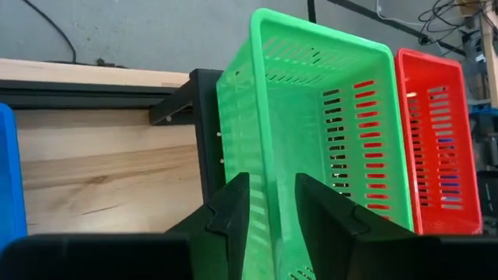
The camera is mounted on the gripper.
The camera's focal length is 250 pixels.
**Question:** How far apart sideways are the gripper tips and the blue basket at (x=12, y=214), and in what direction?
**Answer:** My estimate is 16.0 centimeters to the left.

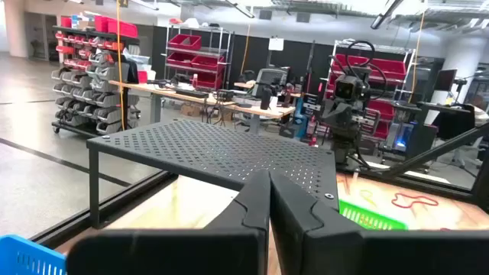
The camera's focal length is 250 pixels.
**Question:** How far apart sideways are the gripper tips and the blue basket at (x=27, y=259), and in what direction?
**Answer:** My estimate is 23.0 centimeters to the left.

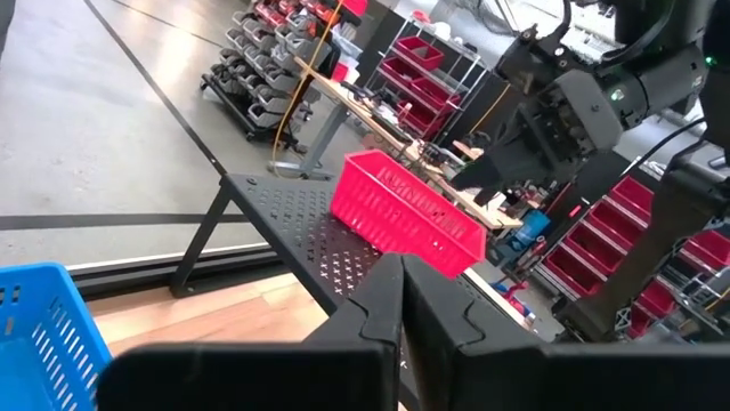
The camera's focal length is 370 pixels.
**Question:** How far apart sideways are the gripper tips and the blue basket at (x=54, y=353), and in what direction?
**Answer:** My estimate is 21.3 centimeters to the left.

